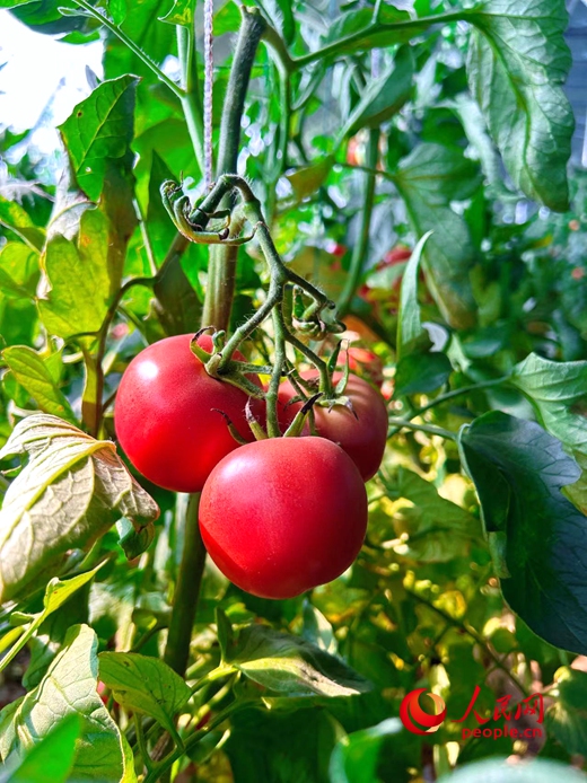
In terms of distance to the camera, between the tomato cluster and point (505, 508) the larger belongs to point (505, 508).
The z-distance from the camera to the green leaf located at (446, 227) is 659mm.
The red tomato located at (283, 515) sits 384mm from the camera.
Along the camera's viewing axis, point (60, 459) is 382mm out.
Point (265, 539) sits 385mm from the camera.
The distance between the camera and point (250, 485) comes out to 385mm.
